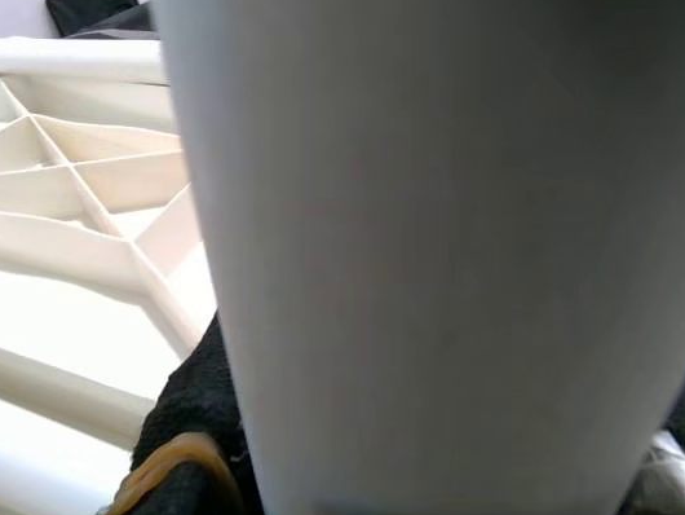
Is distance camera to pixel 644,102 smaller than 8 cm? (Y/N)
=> Y.
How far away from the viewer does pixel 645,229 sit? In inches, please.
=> Roughly 1.8 in.
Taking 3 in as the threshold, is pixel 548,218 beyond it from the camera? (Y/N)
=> N.
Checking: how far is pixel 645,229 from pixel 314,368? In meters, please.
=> Roughly 0.035 m.
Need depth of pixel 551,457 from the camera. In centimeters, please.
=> Roughly 5.9 cm.
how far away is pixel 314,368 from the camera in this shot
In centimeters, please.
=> Roughly 5.7 cm.
